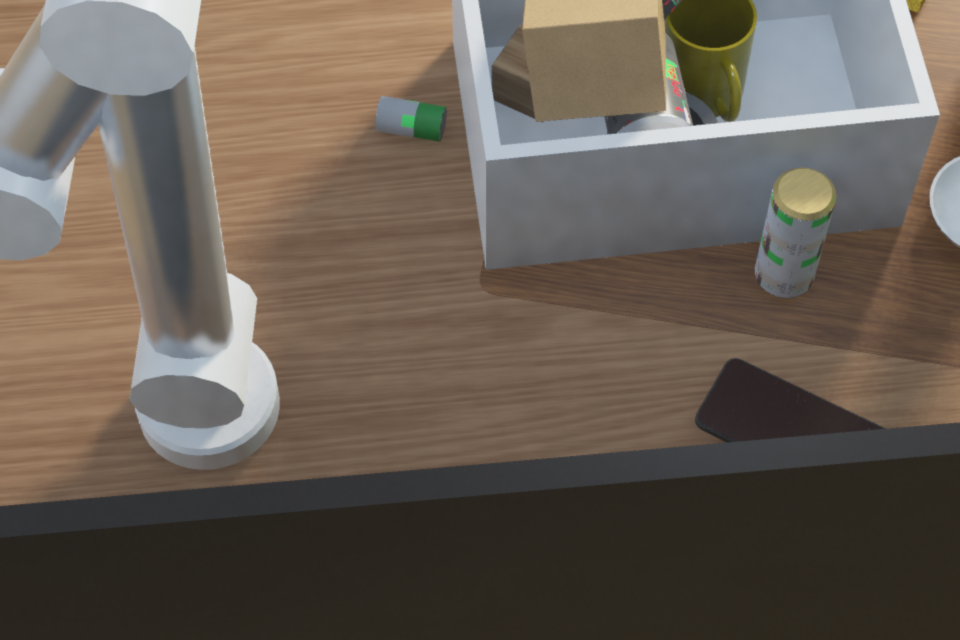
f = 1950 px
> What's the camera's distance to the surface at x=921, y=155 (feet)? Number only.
5.5
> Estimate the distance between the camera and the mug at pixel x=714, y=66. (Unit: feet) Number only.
5.8
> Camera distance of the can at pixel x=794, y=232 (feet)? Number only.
5.4
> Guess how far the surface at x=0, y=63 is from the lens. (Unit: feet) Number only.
6.1
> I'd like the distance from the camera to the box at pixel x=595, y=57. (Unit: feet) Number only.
5.2
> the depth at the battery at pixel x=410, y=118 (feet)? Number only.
5.9
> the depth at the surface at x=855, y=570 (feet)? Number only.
4.2
